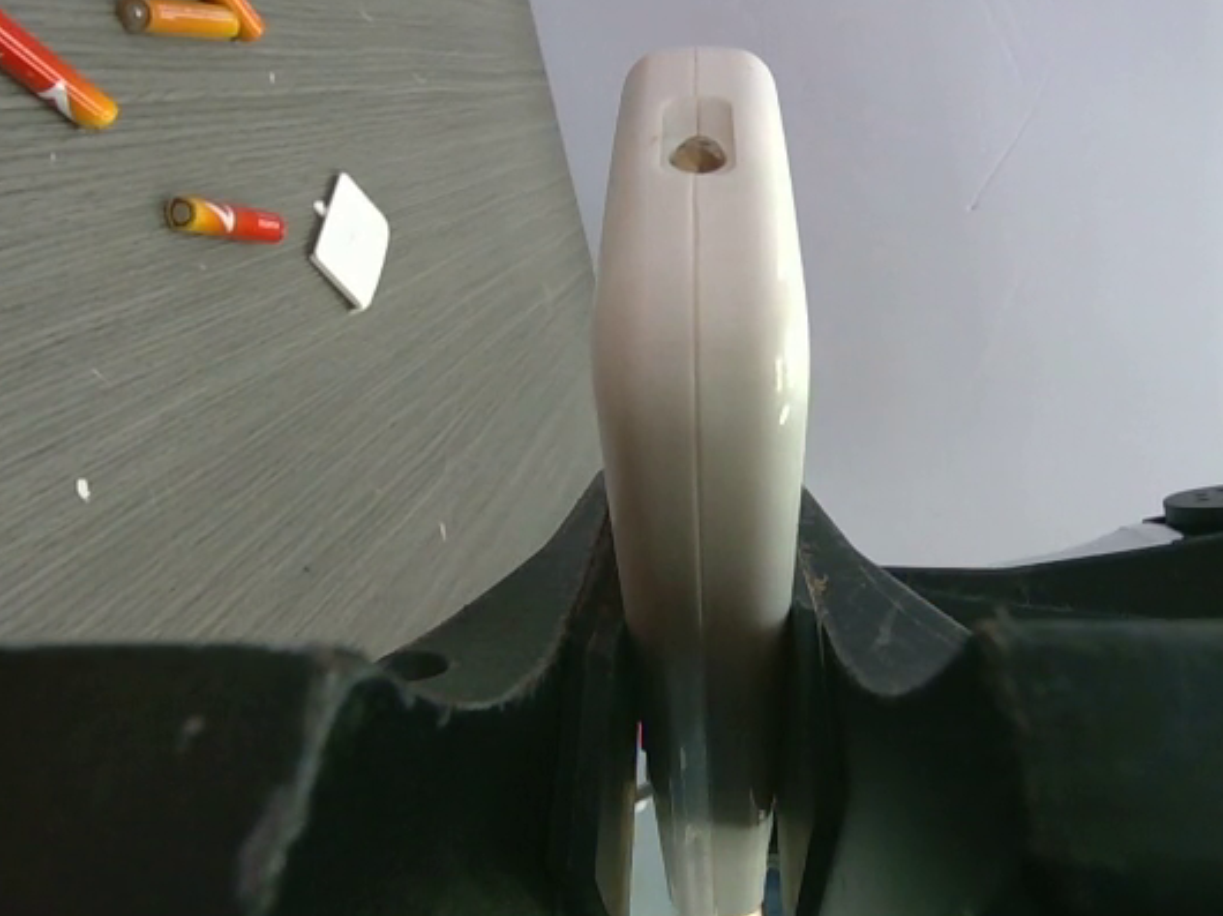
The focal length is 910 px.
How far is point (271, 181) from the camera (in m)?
0.314
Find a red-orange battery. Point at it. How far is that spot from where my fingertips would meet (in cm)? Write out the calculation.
Where the fingertips would meet: pixel (703, 494), depth ≈ 14.9 cm
Red-orange battery: pixel (192, 215), depth ≈ 26.0 cm
Forward = object depth − fingertip depth = 26.0 − 14.9 = 11.1 cm
Right of the fingertips ≈ -15.0 cm
Down from the fingertips ≈ -6.7 cm
Total distance = √(forward² + right² + down²) = √(11.1² + (-15.0)² + (-6.7)²) = 19.8 cm
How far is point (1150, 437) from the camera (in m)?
0.767
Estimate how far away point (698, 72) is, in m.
0.094
